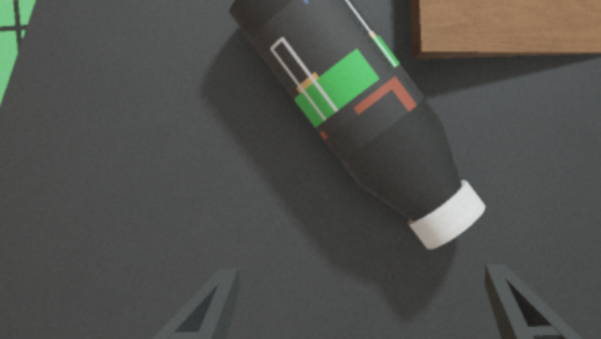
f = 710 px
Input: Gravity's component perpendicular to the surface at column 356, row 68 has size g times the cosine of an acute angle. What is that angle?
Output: around 8°
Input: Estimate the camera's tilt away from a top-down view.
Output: around 2°
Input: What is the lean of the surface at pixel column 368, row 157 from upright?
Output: around 51°
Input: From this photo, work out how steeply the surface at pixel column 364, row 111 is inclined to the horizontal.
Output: around 12°
